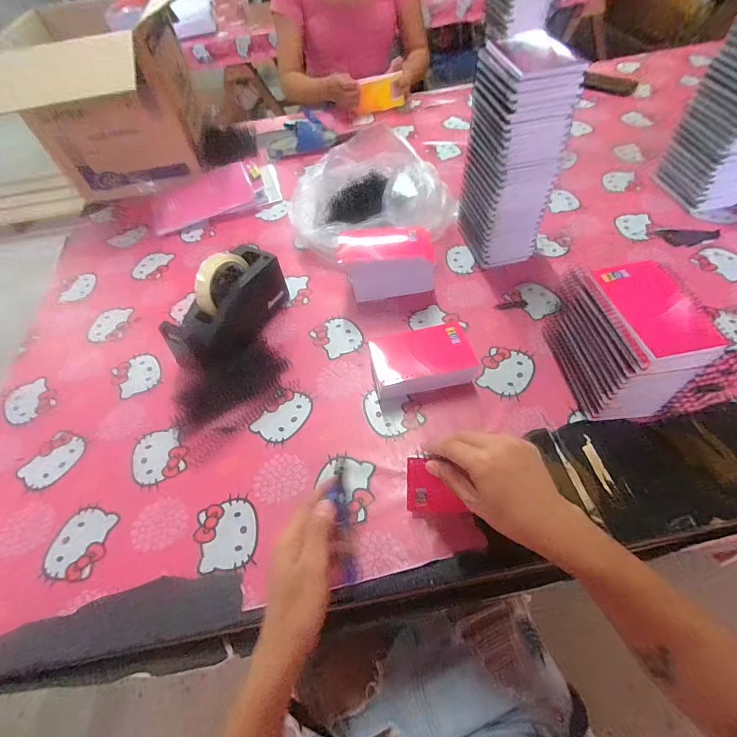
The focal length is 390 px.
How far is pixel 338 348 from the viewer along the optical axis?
2.024 feet

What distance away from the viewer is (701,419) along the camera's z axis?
495 mm

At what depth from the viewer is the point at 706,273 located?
0.65 metres

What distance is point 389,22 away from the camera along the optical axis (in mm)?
1191

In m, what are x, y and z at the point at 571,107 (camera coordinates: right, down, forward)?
(0.259, -0.333, 0.501)

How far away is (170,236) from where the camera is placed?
842mm

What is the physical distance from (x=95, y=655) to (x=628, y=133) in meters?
1.33

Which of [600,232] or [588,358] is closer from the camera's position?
[588,358]

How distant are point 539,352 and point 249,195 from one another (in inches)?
27.66

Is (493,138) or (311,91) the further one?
(311,91)

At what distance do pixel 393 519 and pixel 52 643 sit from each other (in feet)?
1.25

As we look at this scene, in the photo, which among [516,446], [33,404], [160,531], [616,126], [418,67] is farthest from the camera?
[418,67]

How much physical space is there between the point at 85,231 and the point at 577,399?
1051mm

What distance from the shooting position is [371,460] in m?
0.50

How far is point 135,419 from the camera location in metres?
0.57

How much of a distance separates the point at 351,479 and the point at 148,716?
1.21 metres

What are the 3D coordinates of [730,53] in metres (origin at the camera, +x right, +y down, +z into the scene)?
(0.571, -0.496, 0.618)

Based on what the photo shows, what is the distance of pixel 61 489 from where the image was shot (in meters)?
0.52

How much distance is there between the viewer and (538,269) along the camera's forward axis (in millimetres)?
678

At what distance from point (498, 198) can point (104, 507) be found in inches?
27.32

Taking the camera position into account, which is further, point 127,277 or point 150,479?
point 127,277

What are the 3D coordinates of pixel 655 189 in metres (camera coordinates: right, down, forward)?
(0.577, -0.361, 0.789)

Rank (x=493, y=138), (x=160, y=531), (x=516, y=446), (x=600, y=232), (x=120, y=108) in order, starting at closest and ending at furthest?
1. (x=516, y=446)
2. (x=160, y=531)
3. (x=493, y=138)
4. (x=600, y=232)
5. (x=120, y=108)
